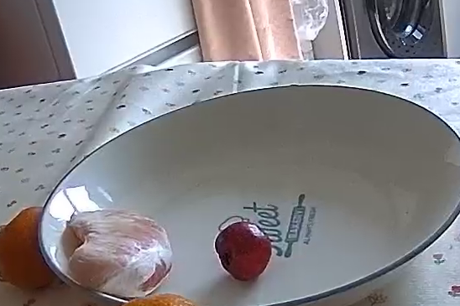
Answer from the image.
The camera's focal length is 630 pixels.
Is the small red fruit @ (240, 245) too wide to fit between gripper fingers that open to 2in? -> No.
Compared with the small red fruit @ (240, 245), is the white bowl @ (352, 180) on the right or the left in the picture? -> right
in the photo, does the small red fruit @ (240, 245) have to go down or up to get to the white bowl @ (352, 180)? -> up
